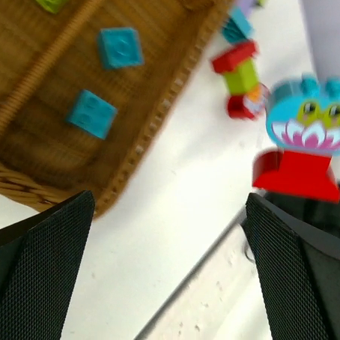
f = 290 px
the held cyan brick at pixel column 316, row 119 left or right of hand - Right.
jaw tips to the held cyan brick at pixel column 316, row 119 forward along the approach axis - 2.0 inches.
